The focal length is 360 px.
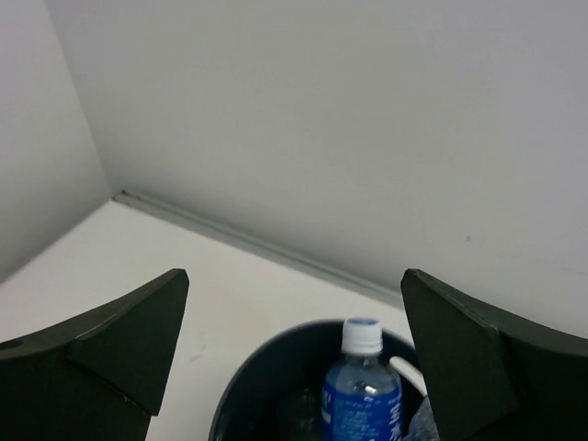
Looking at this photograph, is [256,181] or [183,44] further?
[256,181]

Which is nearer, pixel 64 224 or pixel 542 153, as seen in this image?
pixel 542 153

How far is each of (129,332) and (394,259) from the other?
57.6 cm

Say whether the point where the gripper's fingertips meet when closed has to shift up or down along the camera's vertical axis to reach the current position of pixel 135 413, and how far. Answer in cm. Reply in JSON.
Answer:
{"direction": "down", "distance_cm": 3.2}

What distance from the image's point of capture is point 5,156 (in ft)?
2.09

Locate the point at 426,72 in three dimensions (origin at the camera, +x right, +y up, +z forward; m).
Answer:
(0.152, 0.184, 0.432)

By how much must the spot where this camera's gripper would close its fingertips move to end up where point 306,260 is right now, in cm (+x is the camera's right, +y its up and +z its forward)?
(1.4, -4.6, 54.4)

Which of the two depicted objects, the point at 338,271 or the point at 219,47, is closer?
the point at 219,47

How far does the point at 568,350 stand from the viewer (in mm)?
64

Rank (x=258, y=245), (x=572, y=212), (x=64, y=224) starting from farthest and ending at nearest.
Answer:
1. (x=64, y=224)
2. (x=258, y=245)
3. (x=572, y=212)

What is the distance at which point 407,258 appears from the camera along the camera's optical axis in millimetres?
619

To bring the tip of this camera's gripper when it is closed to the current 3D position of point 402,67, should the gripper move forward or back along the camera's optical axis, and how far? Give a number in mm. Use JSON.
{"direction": "forward", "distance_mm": 291}

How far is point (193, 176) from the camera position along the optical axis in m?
0.72

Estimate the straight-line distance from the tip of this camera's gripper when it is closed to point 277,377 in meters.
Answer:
0.22

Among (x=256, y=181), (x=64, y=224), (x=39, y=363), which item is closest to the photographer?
(x=39, y=363)

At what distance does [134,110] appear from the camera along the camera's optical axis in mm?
678

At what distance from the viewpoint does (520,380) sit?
2.79 inches

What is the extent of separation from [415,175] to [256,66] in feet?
0.91

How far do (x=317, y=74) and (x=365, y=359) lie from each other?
14.69 inches

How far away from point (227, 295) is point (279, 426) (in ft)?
0.94

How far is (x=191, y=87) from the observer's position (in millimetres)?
590

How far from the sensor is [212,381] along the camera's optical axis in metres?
0.50

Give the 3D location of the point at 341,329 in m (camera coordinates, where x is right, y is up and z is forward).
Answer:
(0.036, -0.093, 0.322)

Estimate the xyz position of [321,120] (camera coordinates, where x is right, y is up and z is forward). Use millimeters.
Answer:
(30, 152, 529)

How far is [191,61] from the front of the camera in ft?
1.83

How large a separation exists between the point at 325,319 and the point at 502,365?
0.53 meters

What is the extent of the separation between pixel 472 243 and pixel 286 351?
1.200 ft
